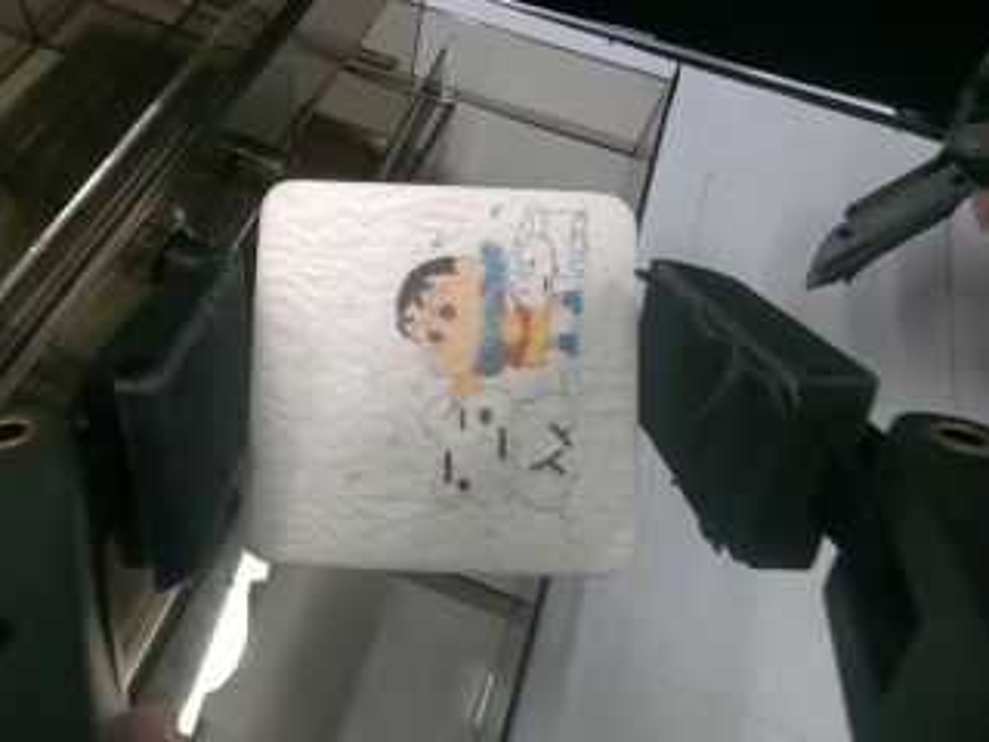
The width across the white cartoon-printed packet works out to 5 centimeters.
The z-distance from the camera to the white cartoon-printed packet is 9 centimeters.
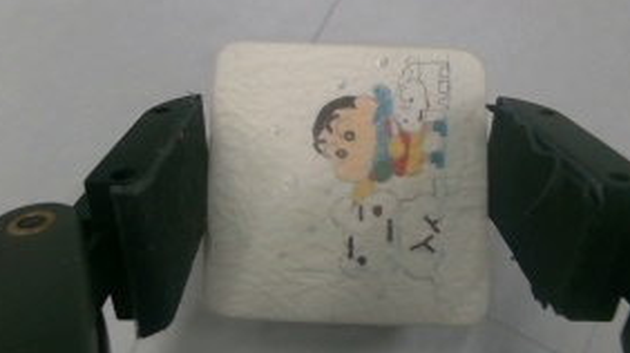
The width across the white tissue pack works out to 5 centimeters.
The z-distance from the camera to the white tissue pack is 9 centimeters.
